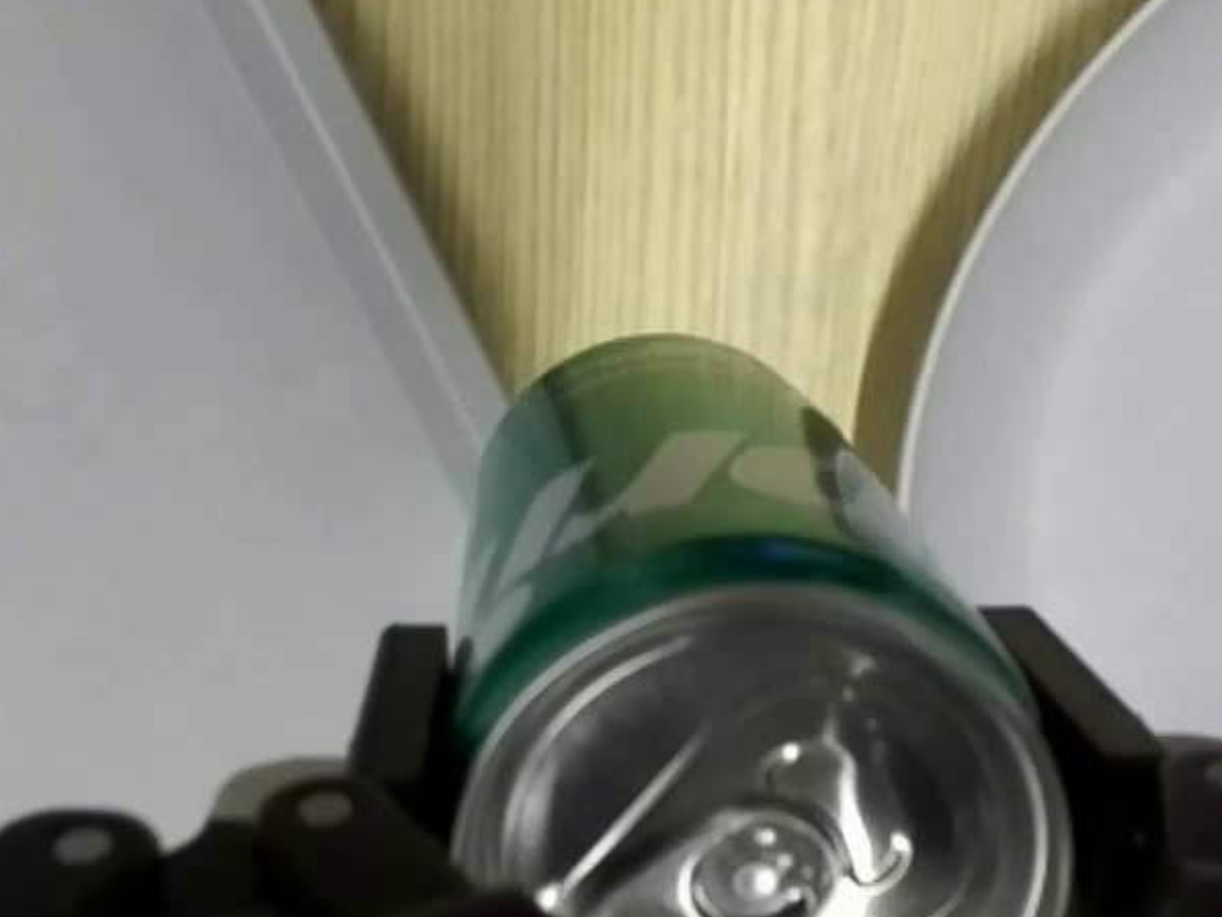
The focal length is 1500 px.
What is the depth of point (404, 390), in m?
0.313
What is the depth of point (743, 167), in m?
0.300
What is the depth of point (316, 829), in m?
0.118
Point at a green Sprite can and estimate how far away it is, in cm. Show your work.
Position in the image: (757, 792)
Edge pixels: (460, 677), (1024, 686)
Span in the image = √((1024 − 460)² + (686 − 677)²) = 564 px
Physical span ≈ 5.1 cm
Depth = focal length × physical span ÷ span in the image = 1500 × 5.1 ÷ 564 = 13.6 cm
